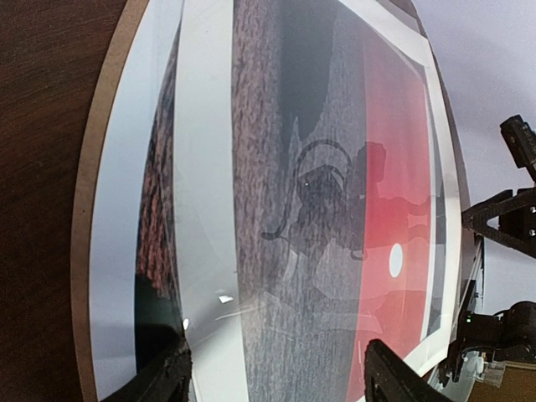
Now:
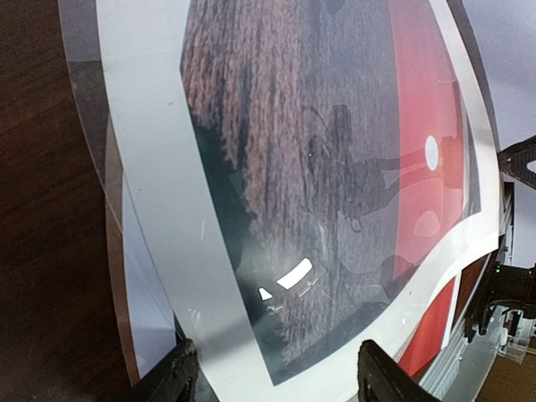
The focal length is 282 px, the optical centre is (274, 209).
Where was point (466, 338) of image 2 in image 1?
[441, 384]
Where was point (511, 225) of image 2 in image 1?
[481, 269]
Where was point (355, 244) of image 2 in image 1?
[341, 361]
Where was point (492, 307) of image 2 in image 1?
[464, 357]
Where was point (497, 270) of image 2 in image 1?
[468, 320]
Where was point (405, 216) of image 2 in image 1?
[382, 320]
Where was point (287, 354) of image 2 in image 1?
out of view
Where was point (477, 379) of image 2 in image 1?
out of view
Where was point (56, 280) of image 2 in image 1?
on the gripper
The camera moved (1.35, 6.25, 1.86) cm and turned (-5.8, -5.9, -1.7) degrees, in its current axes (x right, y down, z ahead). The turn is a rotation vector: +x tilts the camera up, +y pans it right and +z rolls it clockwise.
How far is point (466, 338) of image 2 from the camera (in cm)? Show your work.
Match in image 1: (441, 384)
Lens distortion: too large to triangulate
Estimated depth ≈ 30.8 cm
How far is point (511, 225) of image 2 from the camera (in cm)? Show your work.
Match in image 1: (481, 269)
Lens distortion: too large to triangulate
Estimated depth ≈ 44.3 cm
